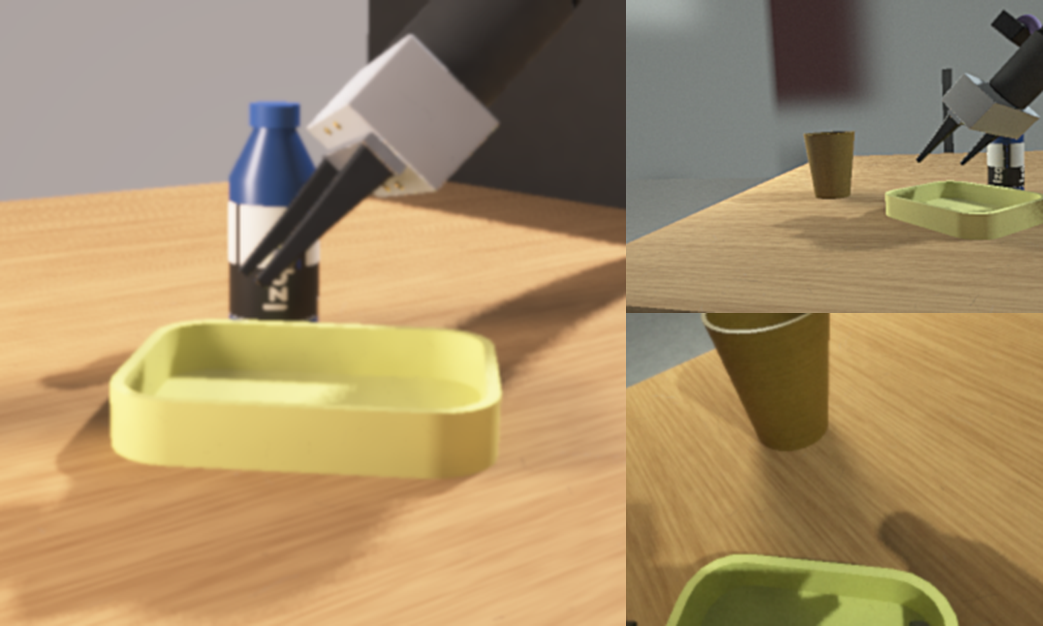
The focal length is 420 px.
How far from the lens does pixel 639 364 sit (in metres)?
1.978

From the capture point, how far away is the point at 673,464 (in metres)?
0.348

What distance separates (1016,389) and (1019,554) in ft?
0.547

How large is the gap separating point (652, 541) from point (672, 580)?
0.137 ft

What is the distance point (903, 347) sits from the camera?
0.439 metres

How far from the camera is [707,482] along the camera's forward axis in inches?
12.89

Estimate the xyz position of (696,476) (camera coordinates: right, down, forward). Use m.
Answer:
(-0.115, 0.006, 0.334)

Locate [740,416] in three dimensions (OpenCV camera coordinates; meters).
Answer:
(-0.089, -0.050, 0.386)

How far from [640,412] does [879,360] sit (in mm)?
249

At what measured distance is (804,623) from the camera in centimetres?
23.3

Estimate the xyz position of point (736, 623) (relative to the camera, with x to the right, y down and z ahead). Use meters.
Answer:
(-0.058, 0.091, 0.236)

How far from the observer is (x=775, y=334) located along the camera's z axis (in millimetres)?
259

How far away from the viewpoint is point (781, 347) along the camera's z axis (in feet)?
0.876

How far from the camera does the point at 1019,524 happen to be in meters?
0.272

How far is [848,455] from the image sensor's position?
0.333 metres
